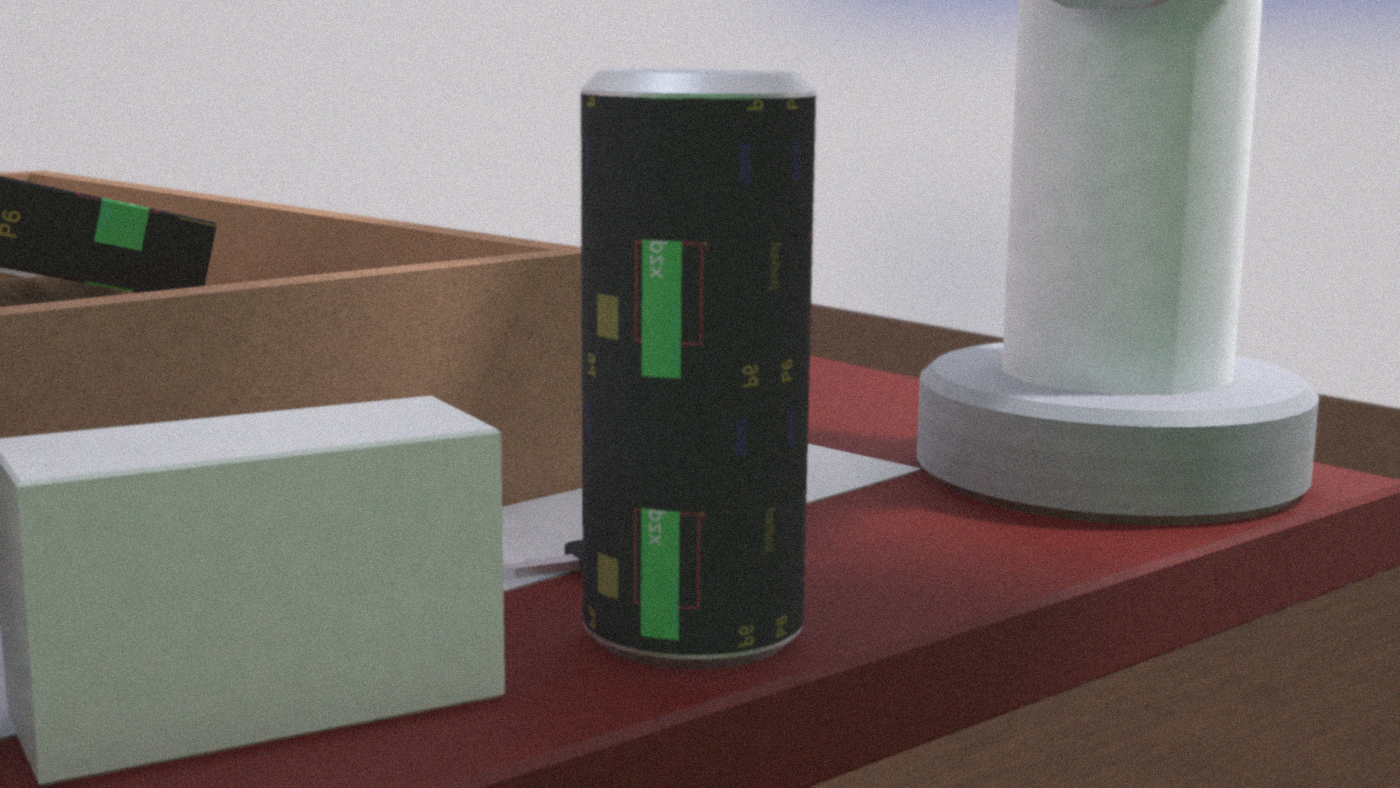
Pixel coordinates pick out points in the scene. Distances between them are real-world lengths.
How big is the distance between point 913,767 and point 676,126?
216.4 centimetres

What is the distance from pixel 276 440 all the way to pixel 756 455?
104 mm

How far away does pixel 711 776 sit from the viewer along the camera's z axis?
375 millimetres

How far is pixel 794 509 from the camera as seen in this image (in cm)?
39.4

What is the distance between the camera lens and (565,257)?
0.53 metres

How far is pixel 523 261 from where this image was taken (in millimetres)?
513

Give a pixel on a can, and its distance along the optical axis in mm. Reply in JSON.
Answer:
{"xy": [695, 361], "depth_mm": 373}

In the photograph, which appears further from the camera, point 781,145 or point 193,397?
point 193,397

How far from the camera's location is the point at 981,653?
1.412 feet

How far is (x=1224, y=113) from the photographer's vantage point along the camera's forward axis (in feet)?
1.69

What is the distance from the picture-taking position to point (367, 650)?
354 mm

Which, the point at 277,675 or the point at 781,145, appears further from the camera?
the point at 781,145

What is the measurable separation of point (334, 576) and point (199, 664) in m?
0.03

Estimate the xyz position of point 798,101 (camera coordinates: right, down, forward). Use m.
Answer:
(0.021, -0.064, 0.373)

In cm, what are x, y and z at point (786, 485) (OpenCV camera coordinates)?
(2.0, 2.1, 38.9)

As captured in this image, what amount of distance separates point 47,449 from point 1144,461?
1.012 ft

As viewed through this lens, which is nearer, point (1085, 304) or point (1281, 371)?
point (1085, 304)

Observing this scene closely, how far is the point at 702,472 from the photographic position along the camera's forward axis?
378mm
